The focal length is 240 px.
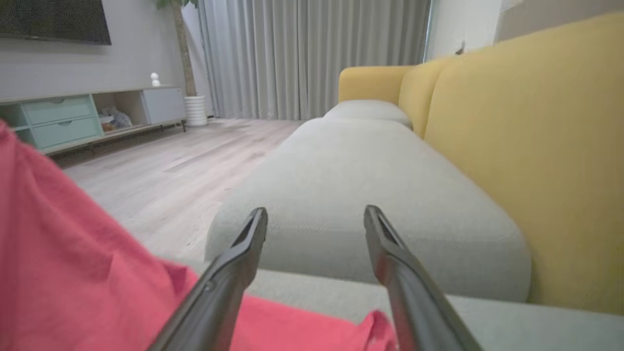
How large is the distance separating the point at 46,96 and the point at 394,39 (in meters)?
3.345

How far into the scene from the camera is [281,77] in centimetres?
334.6

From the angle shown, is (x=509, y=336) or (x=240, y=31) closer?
(x=509, y=336)

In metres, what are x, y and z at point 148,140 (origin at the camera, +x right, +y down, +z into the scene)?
(-1.667, -0.559, 2.419)

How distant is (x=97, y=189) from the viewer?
4.359 ft

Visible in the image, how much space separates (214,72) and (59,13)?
6.409 feet

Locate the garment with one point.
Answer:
(73, 272)

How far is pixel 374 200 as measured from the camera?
424 millimetres

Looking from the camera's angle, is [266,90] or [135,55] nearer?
[135,55]

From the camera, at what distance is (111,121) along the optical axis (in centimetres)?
208.6

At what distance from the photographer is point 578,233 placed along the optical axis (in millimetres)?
322

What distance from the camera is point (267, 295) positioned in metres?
0.225

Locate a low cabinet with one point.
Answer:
[63,120]

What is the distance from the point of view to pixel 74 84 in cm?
189.4

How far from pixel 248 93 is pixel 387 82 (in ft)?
6.893

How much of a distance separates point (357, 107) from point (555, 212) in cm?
161.4

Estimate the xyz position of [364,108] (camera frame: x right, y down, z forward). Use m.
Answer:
(0.383, -0.626, 1.745)

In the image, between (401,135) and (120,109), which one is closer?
(401,135)

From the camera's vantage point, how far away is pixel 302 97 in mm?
3401
